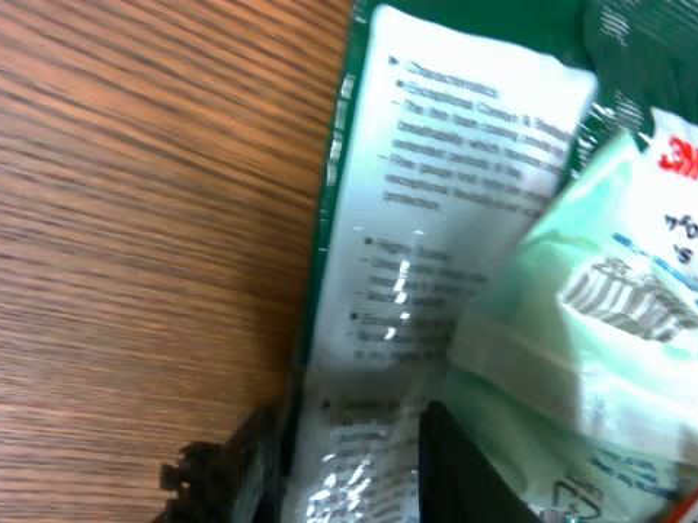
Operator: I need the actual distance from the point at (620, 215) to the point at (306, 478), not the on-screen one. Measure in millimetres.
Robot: 105mm
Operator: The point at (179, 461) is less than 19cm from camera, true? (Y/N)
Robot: Y
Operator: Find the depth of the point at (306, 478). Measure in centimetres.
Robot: 10.9cm
